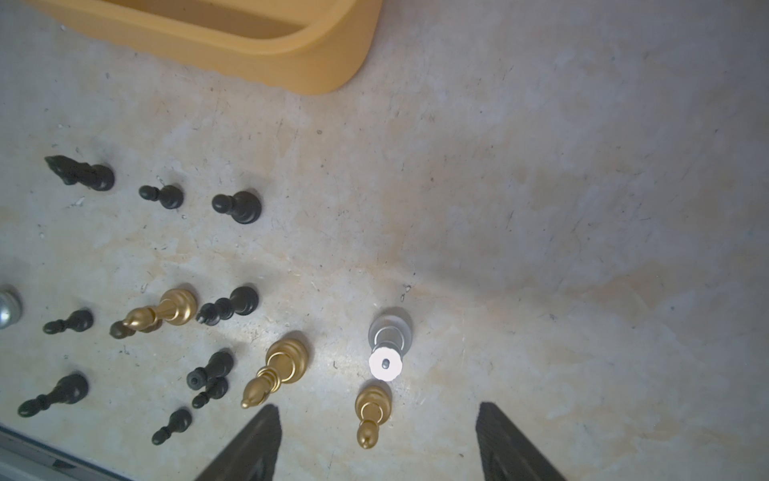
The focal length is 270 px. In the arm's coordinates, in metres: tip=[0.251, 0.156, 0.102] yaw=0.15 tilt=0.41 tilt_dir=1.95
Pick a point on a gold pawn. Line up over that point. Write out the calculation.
Gold pawn: at (371, 410)
Going straight down, the gripper lands at: (394, 323)
Error right in the image ≈ -0.014 m
Error up in the image ≈ -0.054 m
Image right, in the arm's axes = (cos(yaw), sin(yaw)) = (cos(0.15), sin(0.15)) = (0.989, 0.149)
Image up, in the arm's axes = (-sin(yaw), cos(yaw)) = (-0.149, 0.989)
Move = error right × image right + error up × image up = -0.014 × (0.989, 0.149) + (-0.054) × (-0.149, 0.989) = (-0.006, -0.055) m
Target = tip + move = (0.251, 0.156) + (-0.006, -0.055) = (0.245, 0.101) m
Distance to move = √((-0.006)² + (-0.055)²) = 0.055 m
Lined up before moving (within 0.02 m)? 0.055 ≥ 0.02, so no
